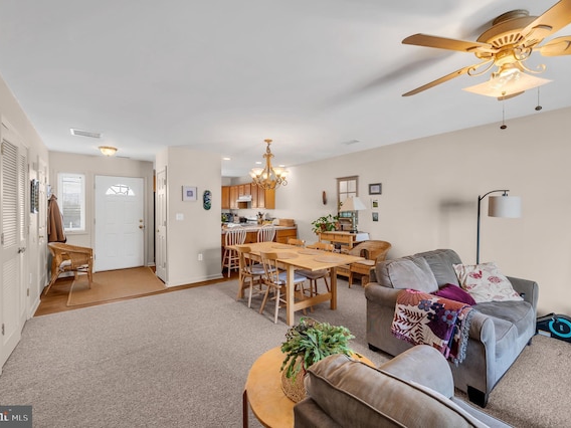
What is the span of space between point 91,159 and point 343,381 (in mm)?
6311

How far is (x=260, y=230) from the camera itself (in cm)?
581

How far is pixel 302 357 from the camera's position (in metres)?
1.26

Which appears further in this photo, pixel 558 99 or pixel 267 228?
pixel 267 228

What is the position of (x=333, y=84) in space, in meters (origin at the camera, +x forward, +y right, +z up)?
(2.39, 0.42, 1.13)

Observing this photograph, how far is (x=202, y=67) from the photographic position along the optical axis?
2110mm

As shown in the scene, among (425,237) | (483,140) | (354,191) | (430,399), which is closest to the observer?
(430,399)

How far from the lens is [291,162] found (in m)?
6.39

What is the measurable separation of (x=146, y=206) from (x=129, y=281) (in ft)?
5.94

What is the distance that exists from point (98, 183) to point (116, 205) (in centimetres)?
54

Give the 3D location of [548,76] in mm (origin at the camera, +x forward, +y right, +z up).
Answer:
(2308, 2211, 1155)

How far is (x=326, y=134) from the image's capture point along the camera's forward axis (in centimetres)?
396

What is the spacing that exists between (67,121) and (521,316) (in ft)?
17.1

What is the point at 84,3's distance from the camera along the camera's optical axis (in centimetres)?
145

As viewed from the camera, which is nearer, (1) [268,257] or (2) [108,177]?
(1) [268,257]

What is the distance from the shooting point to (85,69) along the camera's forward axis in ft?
7.00

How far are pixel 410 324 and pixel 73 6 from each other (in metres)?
2.99

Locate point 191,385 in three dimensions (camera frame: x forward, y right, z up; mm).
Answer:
(2109, -727, -1324)

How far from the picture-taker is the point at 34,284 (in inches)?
144

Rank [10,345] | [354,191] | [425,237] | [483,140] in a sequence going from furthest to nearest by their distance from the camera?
1. [354,191]
2. [425,237]
3. [483,140]
4. [10,345]

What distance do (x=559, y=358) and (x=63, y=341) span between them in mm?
4760

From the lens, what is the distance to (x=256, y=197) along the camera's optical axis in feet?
25.5
